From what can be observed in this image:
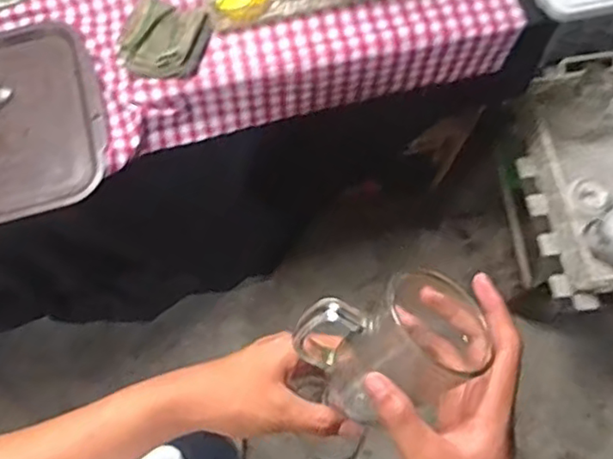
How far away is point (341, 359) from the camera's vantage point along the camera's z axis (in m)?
0.428

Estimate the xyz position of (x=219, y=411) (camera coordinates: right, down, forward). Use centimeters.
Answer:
(-6.1, 12.0, 42.3)

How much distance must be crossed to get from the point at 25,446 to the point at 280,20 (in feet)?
2.215

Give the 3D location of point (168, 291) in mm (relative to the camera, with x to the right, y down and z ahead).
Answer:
(-366, 156, 1589)

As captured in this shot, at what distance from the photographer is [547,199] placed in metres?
1.190

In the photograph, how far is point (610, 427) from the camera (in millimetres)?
1500

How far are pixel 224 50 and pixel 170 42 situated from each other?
7.9 cm

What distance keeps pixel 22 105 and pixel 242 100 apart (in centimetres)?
32.9

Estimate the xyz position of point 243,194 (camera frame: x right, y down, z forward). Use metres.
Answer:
(-0.169, -0.095, 1.575)

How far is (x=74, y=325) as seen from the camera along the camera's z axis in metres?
1.496

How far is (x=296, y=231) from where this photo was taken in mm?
1538

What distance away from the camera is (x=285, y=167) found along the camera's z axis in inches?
60.41

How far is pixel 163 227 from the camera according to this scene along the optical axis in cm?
158.4

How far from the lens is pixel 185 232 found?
1.588 meters

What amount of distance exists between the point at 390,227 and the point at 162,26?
2.724 feet

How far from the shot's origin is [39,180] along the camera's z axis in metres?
0.835
